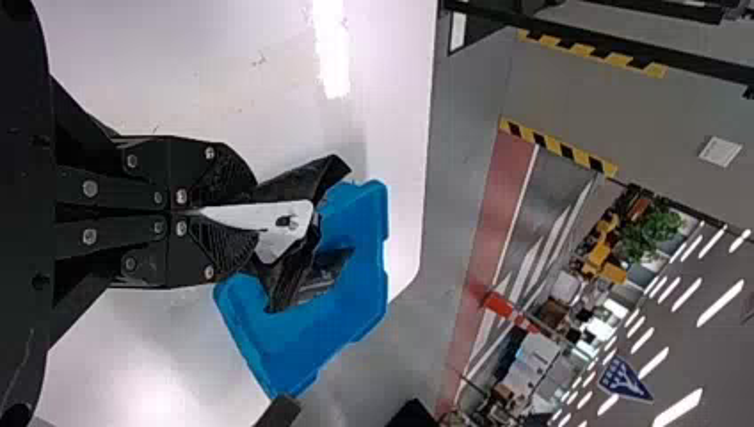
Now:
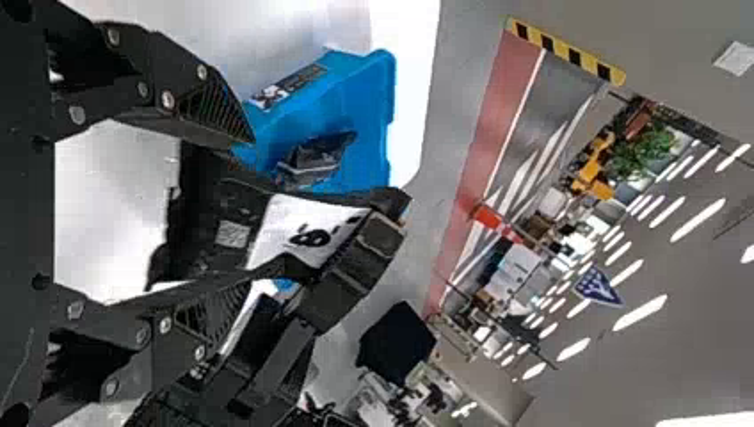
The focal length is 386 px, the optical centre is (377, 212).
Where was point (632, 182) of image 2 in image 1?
[645, 263]
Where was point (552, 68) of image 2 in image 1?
[548, 158]
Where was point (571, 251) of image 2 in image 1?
[592, 338]
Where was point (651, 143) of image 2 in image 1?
[658, 224]
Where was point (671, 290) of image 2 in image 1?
[705, 384]
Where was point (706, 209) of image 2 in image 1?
[727, 291]
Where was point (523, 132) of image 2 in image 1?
[527, 218]
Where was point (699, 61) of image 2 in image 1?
[684, 154]
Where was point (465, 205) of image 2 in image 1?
[474, 292]
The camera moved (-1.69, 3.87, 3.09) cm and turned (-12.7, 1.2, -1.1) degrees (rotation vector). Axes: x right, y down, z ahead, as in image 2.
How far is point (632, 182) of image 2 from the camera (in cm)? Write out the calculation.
Same point in image 1: (645, 263)
Lens distortion: small
With the camera's turn undone = (645, 263) rotated by (12.7, -1.2, 1.1) degrees = (631, 182)
Parallax in x = 631 - 632 = -1 px, too small to triangulate
Depth by eye ~ 909.9 cm
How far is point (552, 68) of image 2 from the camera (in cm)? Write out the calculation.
Same point in image 1: (548, 158)
Lens distortion: small
With the camera's turn undone = (548, 158) rotated by (12.7, -1.2, 1.1) degrees = (550, 71)
Parallax in y = 71 - 68 = 3 px, too small to triangulate
Depth by eye ~ 361.9 cm
